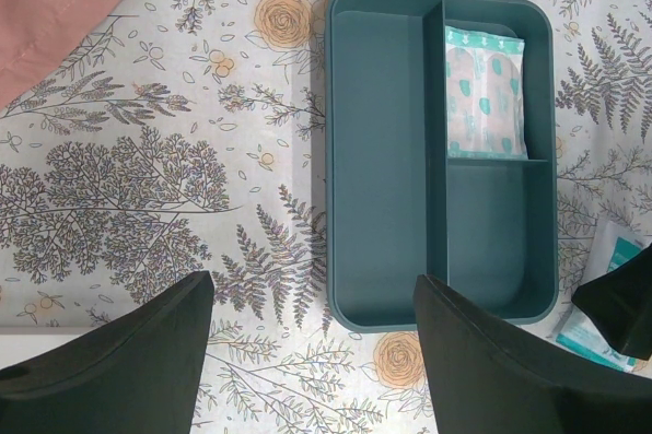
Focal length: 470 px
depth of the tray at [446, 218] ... 0.31 m
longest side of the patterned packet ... 0.09 m
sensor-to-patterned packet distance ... 0.33 m
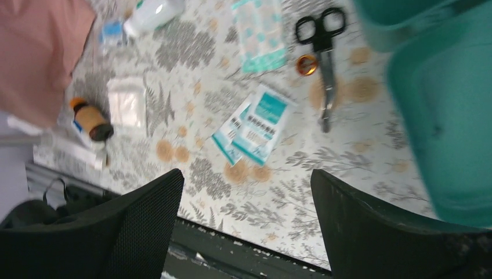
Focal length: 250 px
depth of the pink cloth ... 0.50 m
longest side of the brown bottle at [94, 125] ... 0.11 m
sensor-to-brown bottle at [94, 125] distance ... 0.46 m
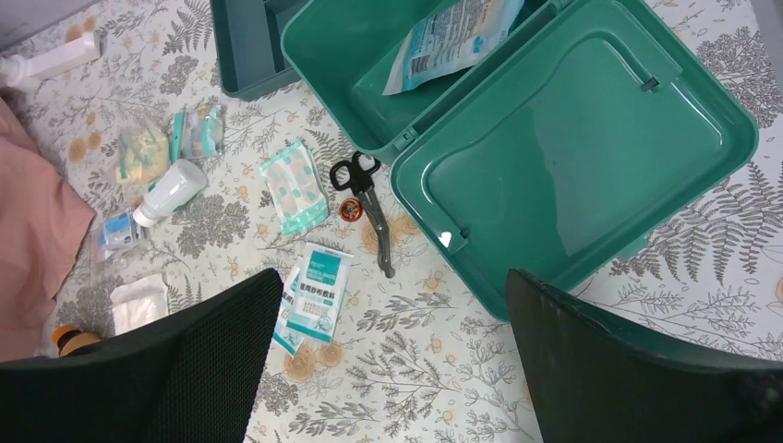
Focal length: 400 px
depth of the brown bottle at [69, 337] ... 0.54 m
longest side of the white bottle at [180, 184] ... 0.11 m
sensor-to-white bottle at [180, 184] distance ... 0.49 m
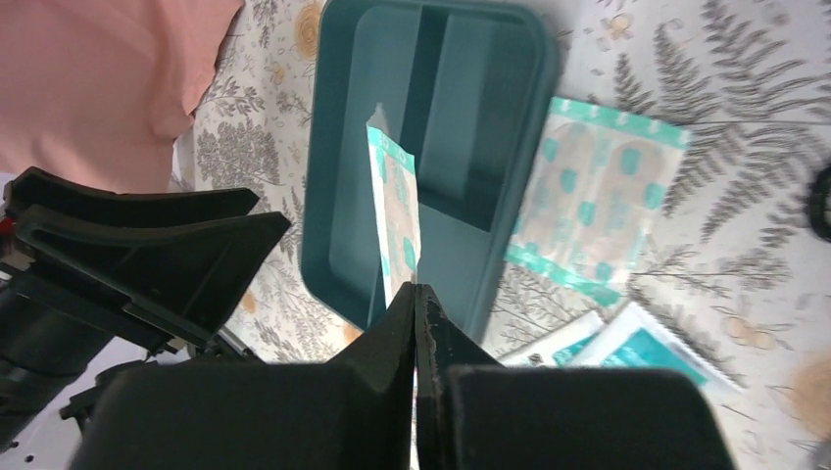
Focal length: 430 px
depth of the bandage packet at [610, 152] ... 0.20 m
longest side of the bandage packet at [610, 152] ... 0.09 m
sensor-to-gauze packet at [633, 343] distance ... 0.21 m
